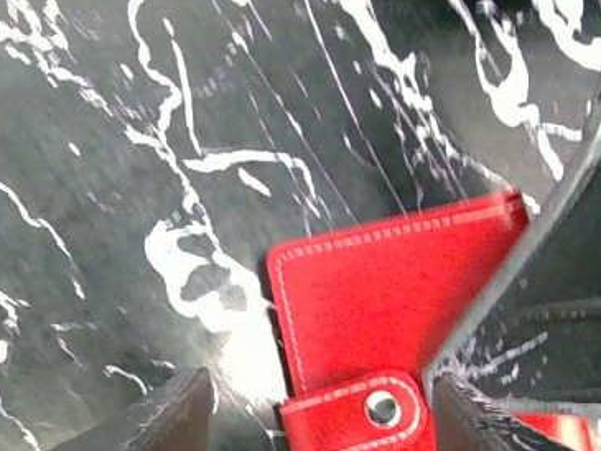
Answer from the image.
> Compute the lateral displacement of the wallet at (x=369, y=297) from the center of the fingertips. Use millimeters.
14 to the right
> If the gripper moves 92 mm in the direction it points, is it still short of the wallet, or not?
No
